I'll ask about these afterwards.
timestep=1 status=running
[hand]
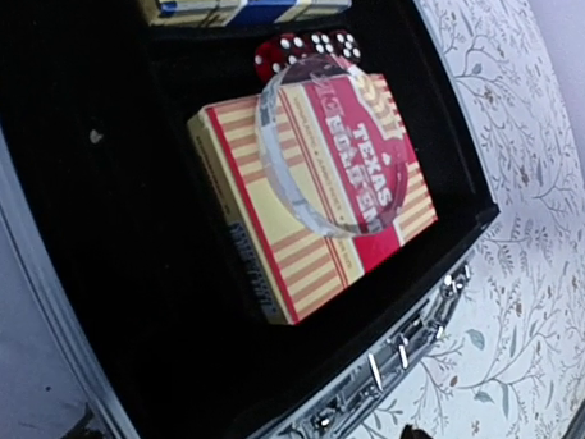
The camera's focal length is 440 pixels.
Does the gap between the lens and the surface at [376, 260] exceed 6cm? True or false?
true
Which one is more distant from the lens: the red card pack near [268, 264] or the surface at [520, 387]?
the surface at [520, 387]
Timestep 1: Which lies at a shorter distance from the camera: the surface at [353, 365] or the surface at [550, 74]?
the surface at [353, 365]
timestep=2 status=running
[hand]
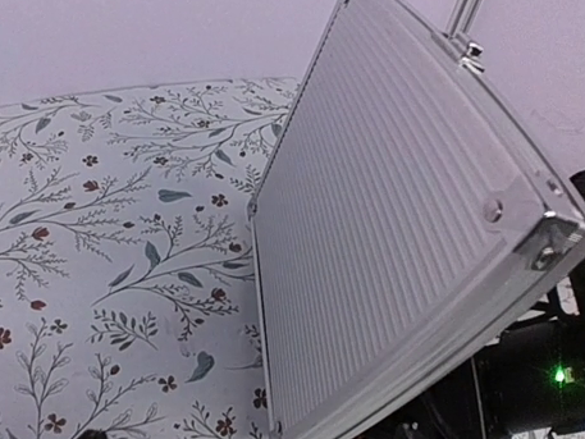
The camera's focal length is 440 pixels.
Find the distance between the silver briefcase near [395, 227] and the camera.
14.5cm
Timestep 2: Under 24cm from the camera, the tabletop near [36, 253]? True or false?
false
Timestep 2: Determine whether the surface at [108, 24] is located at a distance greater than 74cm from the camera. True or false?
false
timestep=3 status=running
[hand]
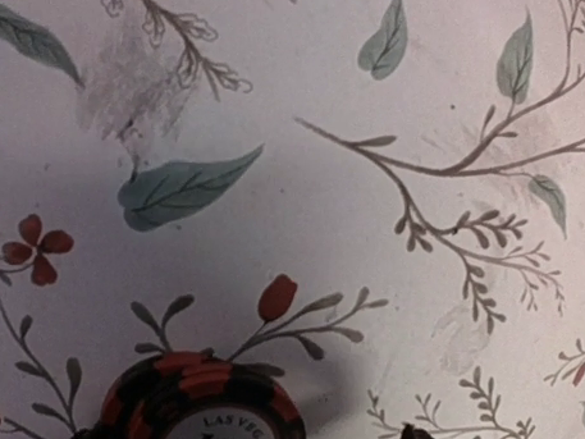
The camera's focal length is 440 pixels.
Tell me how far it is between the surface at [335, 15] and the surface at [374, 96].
2.1cm
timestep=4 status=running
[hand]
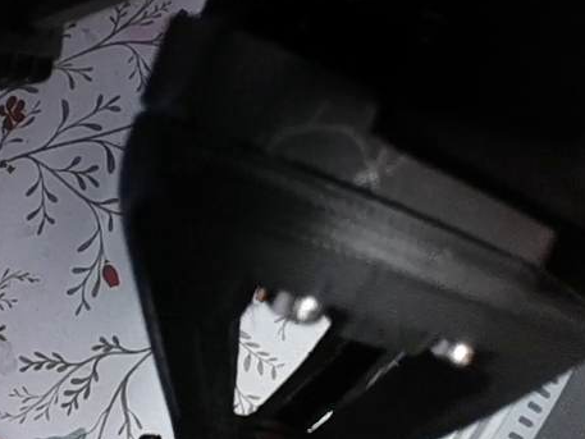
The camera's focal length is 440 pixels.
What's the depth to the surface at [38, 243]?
17.5cm
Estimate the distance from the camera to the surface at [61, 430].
17.7cm
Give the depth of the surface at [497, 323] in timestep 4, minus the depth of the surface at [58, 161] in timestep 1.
-6.4cm
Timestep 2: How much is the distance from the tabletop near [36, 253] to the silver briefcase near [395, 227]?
30.3cm
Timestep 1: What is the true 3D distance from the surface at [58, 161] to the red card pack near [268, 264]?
6.5cm
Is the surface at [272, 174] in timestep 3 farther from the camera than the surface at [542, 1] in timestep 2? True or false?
false
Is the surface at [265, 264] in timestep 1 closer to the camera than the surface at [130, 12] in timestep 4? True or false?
true
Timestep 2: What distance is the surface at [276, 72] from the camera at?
63.4cm
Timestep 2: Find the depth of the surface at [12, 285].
29.1cm
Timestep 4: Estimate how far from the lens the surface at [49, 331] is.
17.6cm
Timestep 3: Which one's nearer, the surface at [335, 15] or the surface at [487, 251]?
the surface at [335, 15]
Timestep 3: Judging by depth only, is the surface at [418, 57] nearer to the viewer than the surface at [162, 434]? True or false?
false
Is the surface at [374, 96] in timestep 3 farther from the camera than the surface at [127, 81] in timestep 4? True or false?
false
